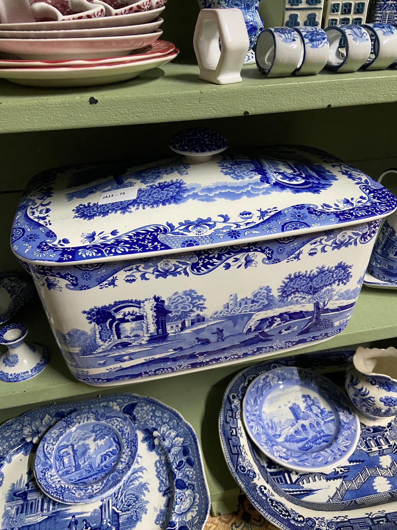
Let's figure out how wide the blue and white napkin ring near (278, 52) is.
Approximately 1.9 inches
